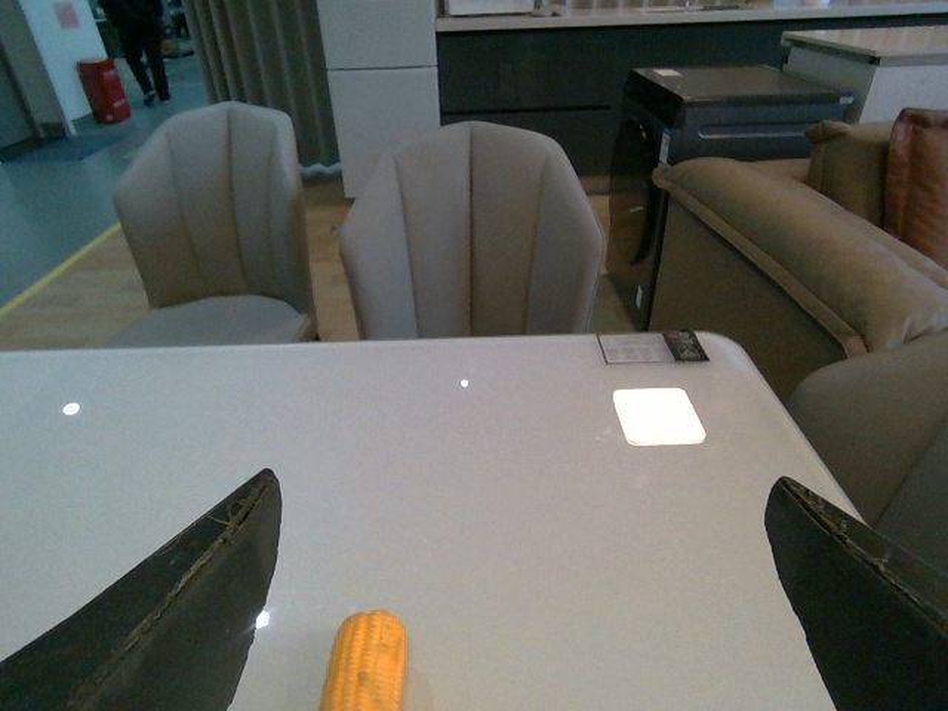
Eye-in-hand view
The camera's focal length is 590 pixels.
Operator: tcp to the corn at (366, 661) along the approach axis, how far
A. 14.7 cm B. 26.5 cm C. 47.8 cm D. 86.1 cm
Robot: A
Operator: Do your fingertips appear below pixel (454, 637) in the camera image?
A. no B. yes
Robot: A
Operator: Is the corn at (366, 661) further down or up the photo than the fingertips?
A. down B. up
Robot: A
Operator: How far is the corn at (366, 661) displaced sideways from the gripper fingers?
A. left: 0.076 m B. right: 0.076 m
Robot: A
